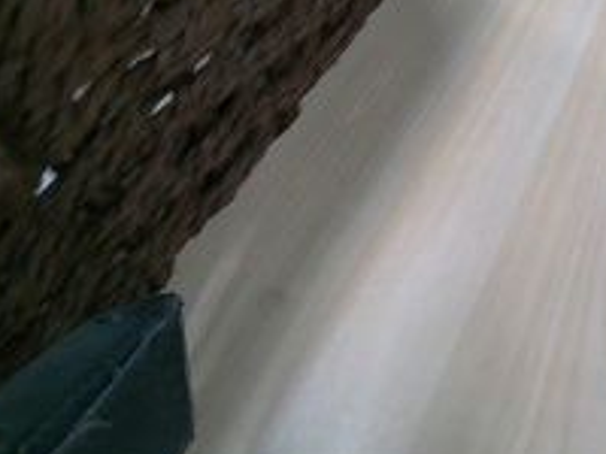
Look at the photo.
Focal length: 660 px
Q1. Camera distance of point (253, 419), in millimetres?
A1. 132 mm.

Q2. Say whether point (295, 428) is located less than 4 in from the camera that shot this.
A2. Nope.

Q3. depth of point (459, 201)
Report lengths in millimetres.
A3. 161 mm.

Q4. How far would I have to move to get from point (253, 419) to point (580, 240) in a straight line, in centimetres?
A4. 8.9 cm.

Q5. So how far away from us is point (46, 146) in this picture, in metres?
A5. 0.092 m.

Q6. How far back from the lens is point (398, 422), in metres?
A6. 0.132 m.

